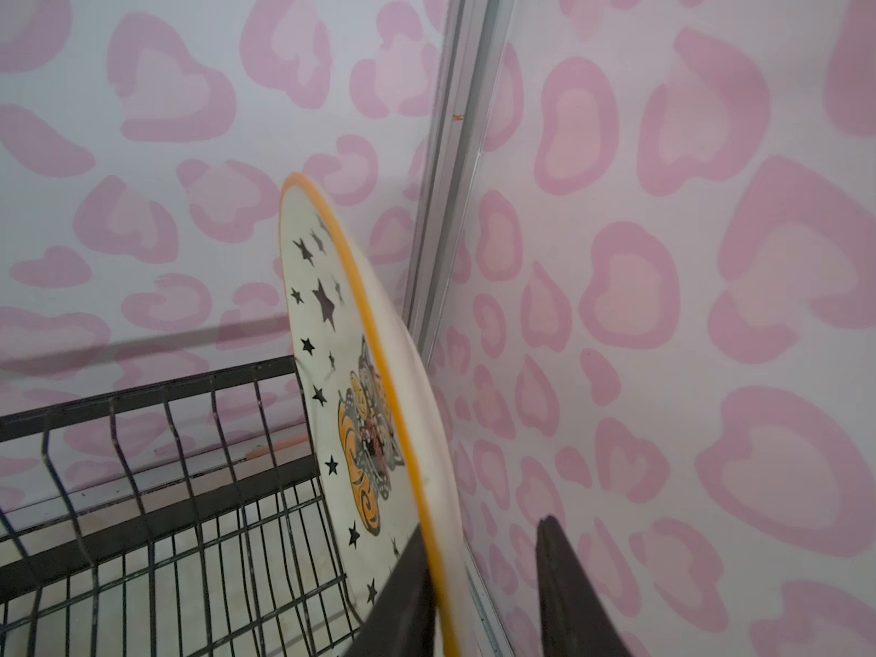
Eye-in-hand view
**Is the dish rack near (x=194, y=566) at a distance of less than 0.2 metres from the tips of the gripper fingers? Write 1 for yes and 0 for no.**
0

